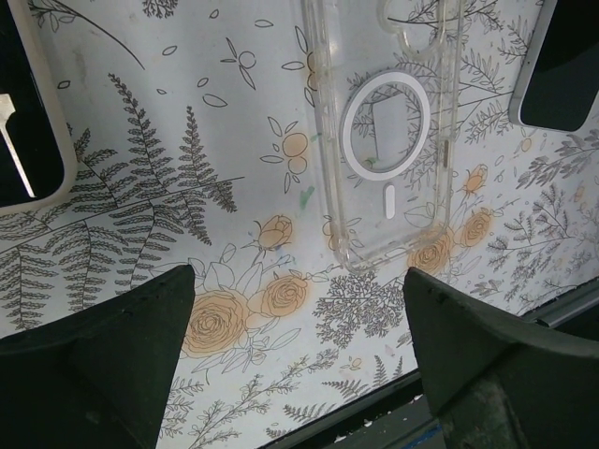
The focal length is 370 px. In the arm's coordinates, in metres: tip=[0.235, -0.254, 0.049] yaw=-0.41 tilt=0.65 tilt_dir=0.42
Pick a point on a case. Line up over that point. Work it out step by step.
Case: pixel (387, 61)
Spot straight below the gripper: (261, 239)
Gap right in the picture ≈ 0.066 m
Gap up in the picture ≈ 0.082 m
Picture right, in the arm's axes = (cos(yaw), sin(yaw)) = (cos(-0.41), sin(-0.41)) = (0.917, -0.399)
Picture up, in the arm's axes = (-sin(yaw), cos(yaw)) = (0.399, 0.917)
Move = gap right × picture right + gap up × picture up = 0.066 × (0.917, -0.399) + 0.082 × (0.399, 0.917) = (0.093, 0.049) m
New position = tip + move = (0.235, -0.254) + (0.093, 0.049) = (0.328, -0.205) m
Length of the move = √(0.093² + 0.049²) = 0.105 m
Lined up already (within 0.02 m)? 0.105 ≥ 0.02, so no
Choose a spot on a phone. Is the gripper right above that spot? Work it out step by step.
Phone: pixel (556, 89)
Spot straight below the gripper: (261, 239)
Gap right in the picture ≈ 0.195 m
Gap up in the picture ≈ 0.070 m
Picture right, in the arm's axes = (cos(yaw), sin(yaw)) = (cos(-0.41), sin(-0.41)) = (0.917, -0.399)
Picture up, in the arm's axes = (-sin(yaw), cos(yaw)) = (0.399, 0.917)
Move = gap right × picture right + gap up × picture up = 0.195 × (0.917, -0.399) + 0.070 × (0.399, 0.917) = (0.207, -0.014) m
New position = tip + move = (0.235, -0.254) + (0.207, -0.014) = (0.442, -0.268) m
Length of the move = √(0.207² + (-0.014)²) = 0.207 m
Lined up (within 0.02 m)? 0.207 ≥ 0.02, so no
